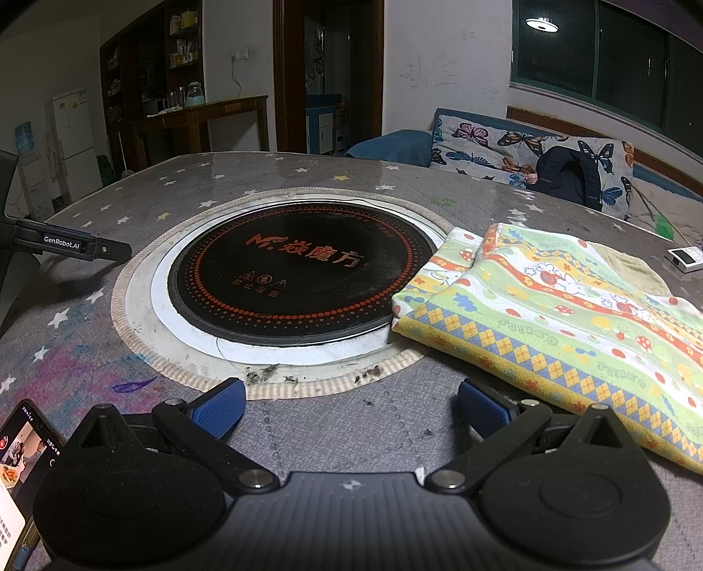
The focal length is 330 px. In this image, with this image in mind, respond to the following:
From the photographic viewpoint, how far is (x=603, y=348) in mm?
130

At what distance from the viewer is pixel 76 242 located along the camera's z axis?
185mm

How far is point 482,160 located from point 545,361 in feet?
4.970

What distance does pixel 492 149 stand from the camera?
1.347m

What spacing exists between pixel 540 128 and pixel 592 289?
67.88 inches

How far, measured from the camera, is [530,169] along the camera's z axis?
4.203ft

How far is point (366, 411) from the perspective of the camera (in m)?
0.138

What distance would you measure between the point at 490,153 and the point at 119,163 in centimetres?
392.2

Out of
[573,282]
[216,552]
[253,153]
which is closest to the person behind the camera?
[216,552]

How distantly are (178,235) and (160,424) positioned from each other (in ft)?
0.880

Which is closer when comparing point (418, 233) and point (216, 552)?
point (216, 552)

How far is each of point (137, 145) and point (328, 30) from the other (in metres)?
2.735

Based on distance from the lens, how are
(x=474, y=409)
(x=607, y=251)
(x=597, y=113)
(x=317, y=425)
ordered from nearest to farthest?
1. (x=474, y=409)
2. (x=317, y=425)
3. (x=607, y=251)
4. (x=597, y=113)

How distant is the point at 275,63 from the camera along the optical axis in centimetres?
176.6

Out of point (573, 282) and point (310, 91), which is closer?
point (573, 282)

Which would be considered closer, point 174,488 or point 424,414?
point 174,488

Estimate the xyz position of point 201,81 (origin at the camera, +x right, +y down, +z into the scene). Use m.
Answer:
(-1.248, -1.851, 2.020)

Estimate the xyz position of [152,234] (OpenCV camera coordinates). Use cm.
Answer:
(-20.7, -7.3, 28.8)

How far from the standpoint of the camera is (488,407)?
9.8 centimetres

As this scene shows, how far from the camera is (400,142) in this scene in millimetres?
1246

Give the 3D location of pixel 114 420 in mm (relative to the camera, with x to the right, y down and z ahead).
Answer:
(-62, 30, 65)

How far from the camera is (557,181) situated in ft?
3.454

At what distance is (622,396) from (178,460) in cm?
16.9
